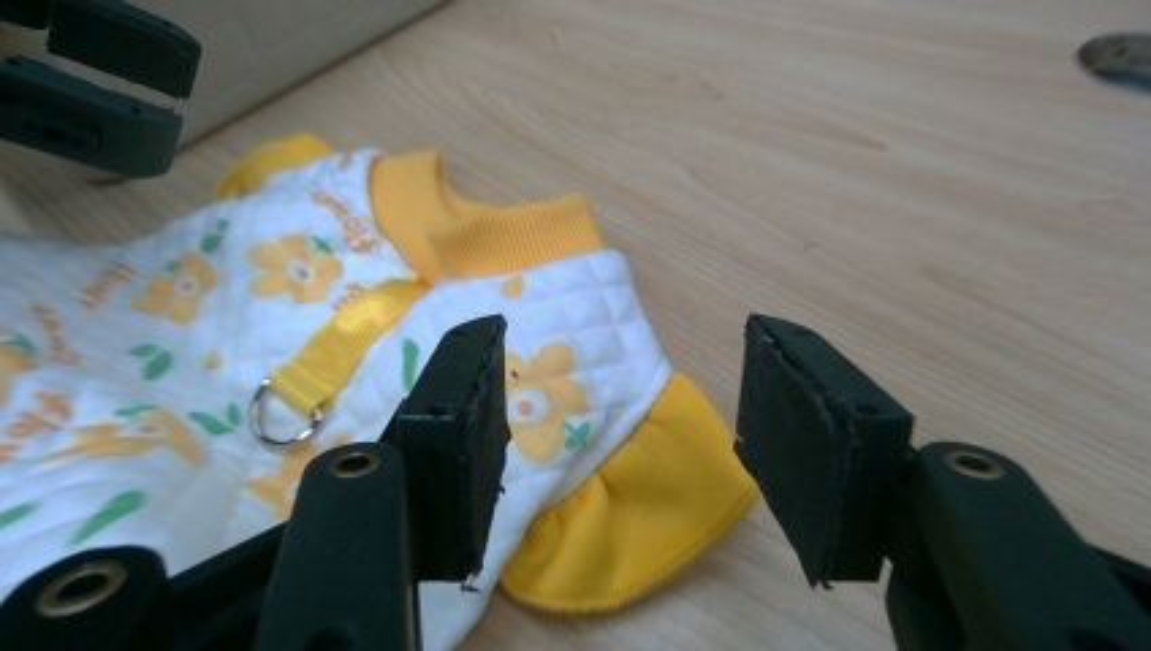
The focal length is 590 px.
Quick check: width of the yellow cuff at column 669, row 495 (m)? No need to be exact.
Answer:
0.03 m.
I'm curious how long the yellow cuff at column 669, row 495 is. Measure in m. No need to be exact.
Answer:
0.06 m.
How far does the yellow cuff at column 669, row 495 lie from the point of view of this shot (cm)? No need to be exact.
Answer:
14 cm.
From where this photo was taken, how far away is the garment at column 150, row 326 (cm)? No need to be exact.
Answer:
19 cm.
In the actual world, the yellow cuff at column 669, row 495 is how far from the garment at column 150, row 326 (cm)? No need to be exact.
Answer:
17 cm.
